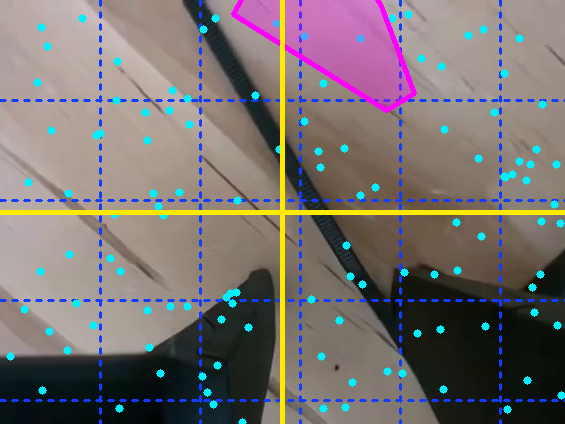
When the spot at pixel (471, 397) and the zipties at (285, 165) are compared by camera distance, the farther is the zipties at (285, 165).
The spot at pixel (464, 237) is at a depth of 8.9 centimetres.
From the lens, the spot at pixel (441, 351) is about 7.6 centimetres away.
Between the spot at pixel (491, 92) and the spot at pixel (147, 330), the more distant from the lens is the spot at pixel (147, 330).
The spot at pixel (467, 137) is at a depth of 8.3 centimetres.
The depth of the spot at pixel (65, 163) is 9.8 centimetres.
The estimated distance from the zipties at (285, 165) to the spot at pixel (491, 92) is 4.8 centimetres.
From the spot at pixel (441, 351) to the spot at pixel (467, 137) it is 4.7 centimetres.
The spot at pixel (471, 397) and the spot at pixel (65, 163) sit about 10.5 centimetres from each other.
